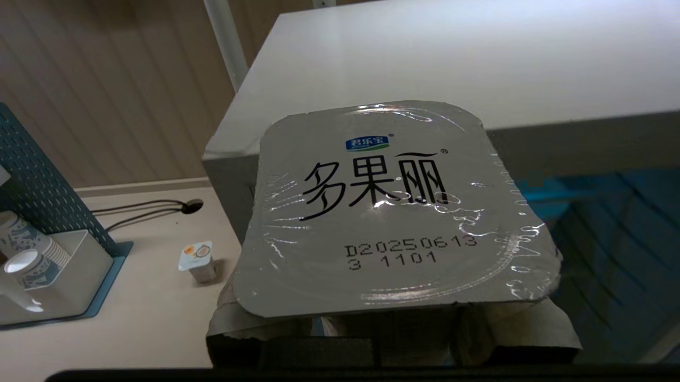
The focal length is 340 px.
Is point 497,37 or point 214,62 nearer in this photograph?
point 497,37

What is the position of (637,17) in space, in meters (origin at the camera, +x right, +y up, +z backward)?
(0.230, 0.135, -0.262)

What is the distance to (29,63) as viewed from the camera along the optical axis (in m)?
0.762

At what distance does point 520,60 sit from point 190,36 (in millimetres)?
692

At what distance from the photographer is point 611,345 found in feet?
1.228

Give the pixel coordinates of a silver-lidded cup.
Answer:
(393, 213)

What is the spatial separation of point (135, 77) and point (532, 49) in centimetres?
82.3

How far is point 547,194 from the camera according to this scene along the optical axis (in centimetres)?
36.9

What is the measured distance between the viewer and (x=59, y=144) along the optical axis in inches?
35.55

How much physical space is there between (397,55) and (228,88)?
625 mm

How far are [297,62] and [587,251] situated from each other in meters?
0.373

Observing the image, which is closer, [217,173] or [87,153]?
[217,173]

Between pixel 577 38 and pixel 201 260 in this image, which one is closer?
pixel 577 38

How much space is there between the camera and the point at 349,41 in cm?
30.4

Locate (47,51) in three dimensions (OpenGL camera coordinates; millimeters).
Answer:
(-635, 308, -741)

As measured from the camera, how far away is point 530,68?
22.0cm

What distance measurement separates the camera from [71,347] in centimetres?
64.0

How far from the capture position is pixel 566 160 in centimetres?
18.3
